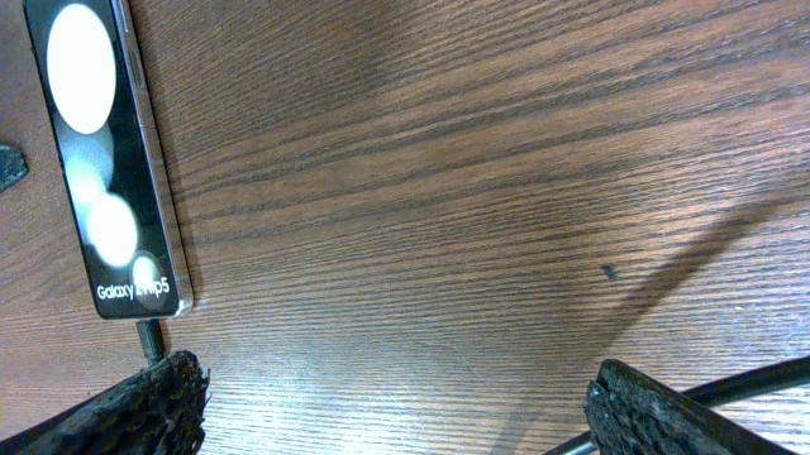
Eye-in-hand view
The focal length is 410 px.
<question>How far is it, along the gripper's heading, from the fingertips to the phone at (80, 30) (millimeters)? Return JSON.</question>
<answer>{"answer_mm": 131}</answer>
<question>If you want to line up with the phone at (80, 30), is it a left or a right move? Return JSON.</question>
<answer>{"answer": "left"}</answer>
